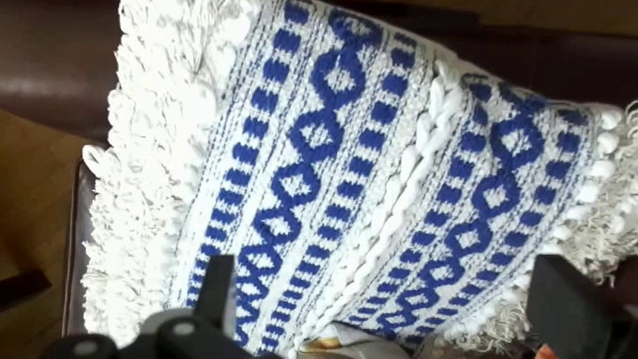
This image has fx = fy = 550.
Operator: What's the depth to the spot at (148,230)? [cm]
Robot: That's 45.5 cm.
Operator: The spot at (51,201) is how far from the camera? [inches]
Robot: Around 45.2 in.
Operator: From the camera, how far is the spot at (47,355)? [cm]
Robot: I'd estimate 10.0 cm.
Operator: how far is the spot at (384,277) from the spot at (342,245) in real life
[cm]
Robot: roughly 5.1 cm
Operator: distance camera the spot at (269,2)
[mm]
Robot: 378 mm from the camera.
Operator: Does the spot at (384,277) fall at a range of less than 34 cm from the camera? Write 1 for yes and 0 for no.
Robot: 0
